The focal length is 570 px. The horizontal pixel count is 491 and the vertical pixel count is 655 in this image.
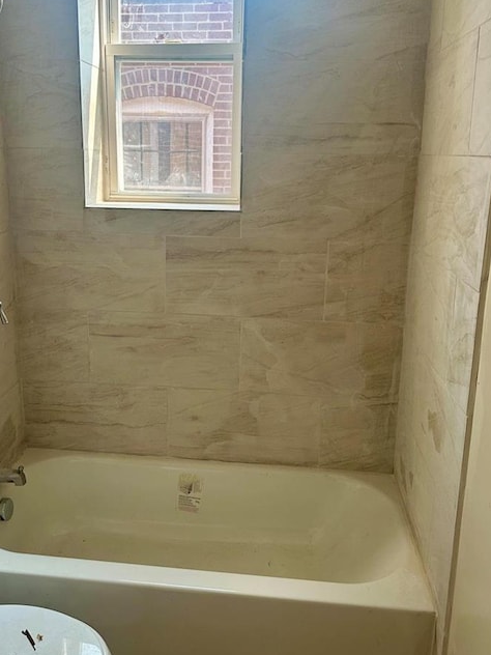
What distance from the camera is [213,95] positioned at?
209 cm

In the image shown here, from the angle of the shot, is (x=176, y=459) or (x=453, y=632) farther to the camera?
(x=176, y=459)

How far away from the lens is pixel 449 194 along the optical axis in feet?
5.01

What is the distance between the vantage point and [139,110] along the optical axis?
2119 mm

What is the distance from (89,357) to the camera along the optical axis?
2152 millimetres

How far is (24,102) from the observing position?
1.88m

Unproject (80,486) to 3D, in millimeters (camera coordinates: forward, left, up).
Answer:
(2236, 640, -612)

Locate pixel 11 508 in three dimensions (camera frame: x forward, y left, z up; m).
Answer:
(1.98, 0.80, -0.62)

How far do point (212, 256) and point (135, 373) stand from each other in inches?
21.4

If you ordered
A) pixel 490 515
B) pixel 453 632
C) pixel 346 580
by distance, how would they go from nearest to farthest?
pixel 490 515 → pixel 453 632 → pixel 346 580

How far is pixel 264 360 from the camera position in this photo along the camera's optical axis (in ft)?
6.90

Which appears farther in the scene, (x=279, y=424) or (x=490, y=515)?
(x=279, y=424)

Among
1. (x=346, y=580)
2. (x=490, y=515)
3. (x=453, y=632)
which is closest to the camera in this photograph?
(x=490, y=515)

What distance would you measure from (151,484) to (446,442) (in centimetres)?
116

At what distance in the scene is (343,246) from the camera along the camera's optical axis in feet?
6.43

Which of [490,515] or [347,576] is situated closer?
[490,515]

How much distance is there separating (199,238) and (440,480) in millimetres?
1065

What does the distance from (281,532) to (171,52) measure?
1.82m

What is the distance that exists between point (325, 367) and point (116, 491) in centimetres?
94

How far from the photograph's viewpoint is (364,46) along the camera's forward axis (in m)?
1.78

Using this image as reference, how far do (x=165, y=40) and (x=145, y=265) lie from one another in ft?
2.75

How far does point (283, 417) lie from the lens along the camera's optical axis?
7.10 feet

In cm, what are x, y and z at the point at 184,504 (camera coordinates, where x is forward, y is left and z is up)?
(222, 23, -67)
